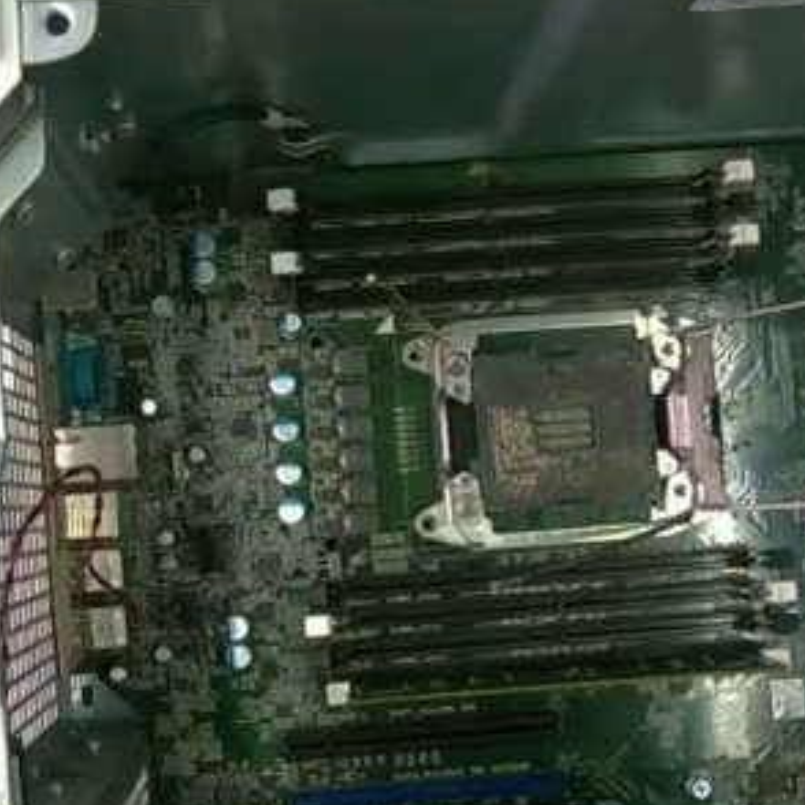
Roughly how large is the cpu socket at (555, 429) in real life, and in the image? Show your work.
Physical size ≈ 9.1 cm
Endpoints: (436, 438), (714, 418)
Size in the image = sqrt((714 - 436)^2 + (438 - 418)^2) = 279 px
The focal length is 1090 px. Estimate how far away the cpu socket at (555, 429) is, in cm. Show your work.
Distance = focal length * physical size / size in the image = 1090 * 9.1 / 279 = 35.6 cm
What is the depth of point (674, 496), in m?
0.355
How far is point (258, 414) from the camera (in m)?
0.358
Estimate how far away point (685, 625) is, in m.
0.356
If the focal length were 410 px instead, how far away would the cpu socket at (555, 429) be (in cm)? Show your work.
Distance = focal length * physical size / size in the image = 410 * 9.1 / 279 = 13.4 cm
